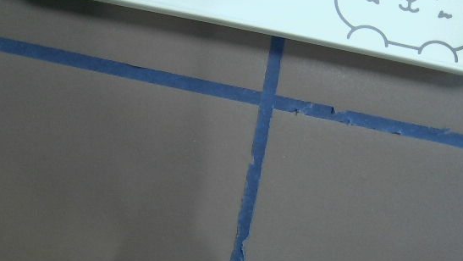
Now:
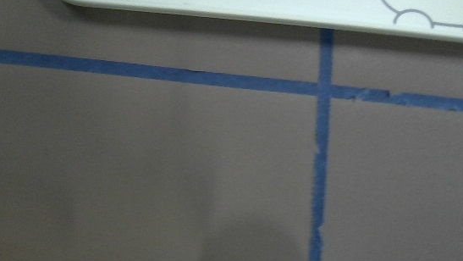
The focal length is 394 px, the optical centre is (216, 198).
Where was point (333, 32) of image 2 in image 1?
[285, 41]
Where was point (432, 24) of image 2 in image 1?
[387, 43]
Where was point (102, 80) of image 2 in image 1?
[38, 66]
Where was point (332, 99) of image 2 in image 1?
[274, 110]
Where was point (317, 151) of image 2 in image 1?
[252, 162]
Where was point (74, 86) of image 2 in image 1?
[7, 69]
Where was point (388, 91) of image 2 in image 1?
[332, 108]
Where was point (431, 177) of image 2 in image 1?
[367, 201]
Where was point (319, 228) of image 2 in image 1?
[243, 242]
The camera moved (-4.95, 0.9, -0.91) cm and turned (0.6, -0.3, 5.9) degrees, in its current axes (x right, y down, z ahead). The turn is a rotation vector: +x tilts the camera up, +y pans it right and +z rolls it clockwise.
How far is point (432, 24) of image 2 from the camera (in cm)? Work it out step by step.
Same point in image 1: (387, 43)
Lens distortion: small
Without the rotation = (387, 43) rotated by (-0.6, 0.3, -5.9) degrees = (372, 31)
Parallax in x = 372 - 432 = -60 px
Pixels from centre = 372 - 216 = 156 px
Depth = (focal length * move right - pixels from centre * move ahead) / parallax = (394 * (-4.95) - 156 * (-0.91)) / (-60) = (-1950.3 - (-141.96)) / (-60) = -1808.34 / (-60) = 30.1 cm
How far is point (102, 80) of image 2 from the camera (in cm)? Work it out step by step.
Same point in image 1: (38, 66)
Lens distortion: small
Without the rotation = (38, 66) rotated by (-0.6, 0.3, -5.9) degrees = (29, 90)
Parallax in x = 29 - 102 = -73 px
Pixels from centre = 29 - 216 = -187 px
Depth = (focal length * move right - pixels from centre * move ahead) / parallax = (394 * (-4.95) - (-187) * (-0.91)) / (-73) = (-1950.3 - 170.17) / (-73) = -2120.47 / (-73) = 29.0 cm
